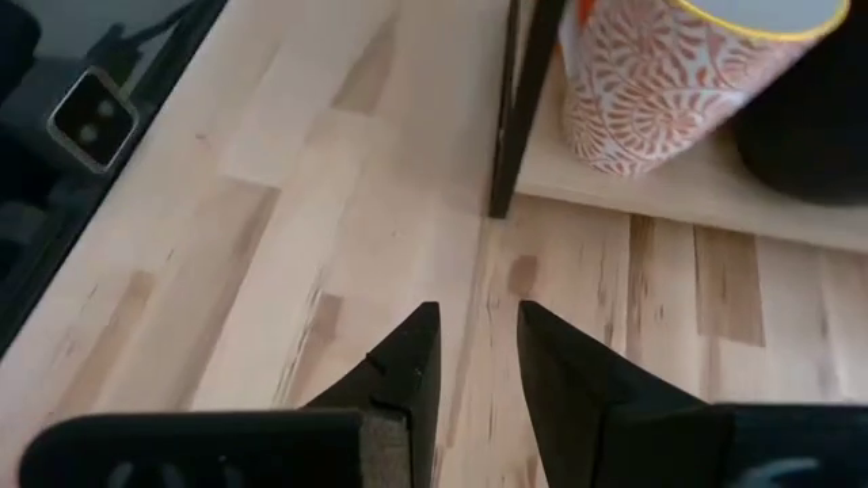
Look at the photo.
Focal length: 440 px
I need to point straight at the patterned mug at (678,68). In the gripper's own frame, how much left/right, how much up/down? 7.8 cm right / 6.0 cm up
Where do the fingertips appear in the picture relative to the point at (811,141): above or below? below
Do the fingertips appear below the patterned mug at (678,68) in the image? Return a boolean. true
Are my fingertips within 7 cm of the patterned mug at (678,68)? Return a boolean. false
